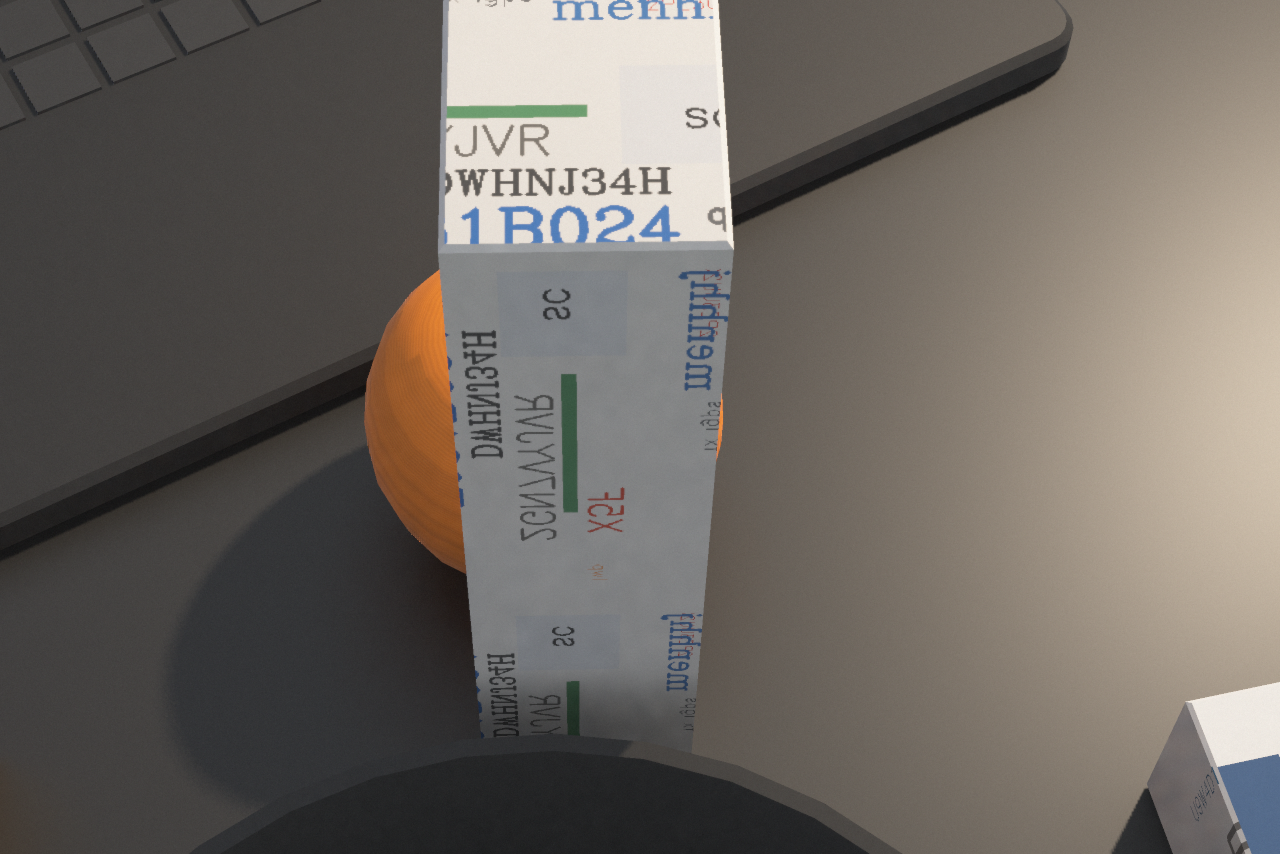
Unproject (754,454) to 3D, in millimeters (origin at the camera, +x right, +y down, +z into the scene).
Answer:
(25, 6, 520)

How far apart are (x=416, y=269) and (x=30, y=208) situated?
0.090 m

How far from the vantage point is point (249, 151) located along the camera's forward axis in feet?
1.799

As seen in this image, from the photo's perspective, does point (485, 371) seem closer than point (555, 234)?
No

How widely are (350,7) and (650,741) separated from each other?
0.777 ft

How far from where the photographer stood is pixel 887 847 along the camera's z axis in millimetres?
369

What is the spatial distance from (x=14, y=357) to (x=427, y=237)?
9.4cm

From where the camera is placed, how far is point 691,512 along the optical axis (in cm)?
34.4

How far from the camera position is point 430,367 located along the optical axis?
17.99 inches

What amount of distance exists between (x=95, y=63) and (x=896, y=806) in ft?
0.844

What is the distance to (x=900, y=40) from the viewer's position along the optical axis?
1.871 ft

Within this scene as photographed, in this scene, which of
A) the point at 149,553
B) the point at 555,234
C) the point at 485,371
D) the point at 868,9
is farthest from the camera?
the point at 868,9

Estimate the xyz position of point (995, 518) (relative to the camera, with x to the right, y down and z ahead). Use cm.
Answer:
(7.7, 2.0, 51.2)

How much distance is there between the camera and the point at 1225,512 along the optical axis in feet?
1.687

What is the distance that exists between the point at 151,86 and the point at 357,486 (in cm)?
11.6

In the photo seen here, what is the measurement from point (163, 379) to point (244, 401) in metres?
0.019

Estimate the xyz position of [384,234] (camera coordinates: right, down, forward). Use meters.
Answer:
(-0.058, -0.043, 0.536)

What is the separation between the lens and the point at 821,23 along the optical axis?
1.879 feet

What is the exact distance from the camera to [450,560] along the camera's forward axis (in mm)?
475

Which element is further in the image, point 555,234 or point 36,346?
point 36,346

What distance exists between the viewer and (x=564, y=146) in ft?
0.981

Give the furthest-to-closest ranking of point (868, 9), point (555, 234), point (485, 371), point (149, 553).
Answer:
point (868, 9) → point (149, 553) → point (485, 371) → point (555, 234)
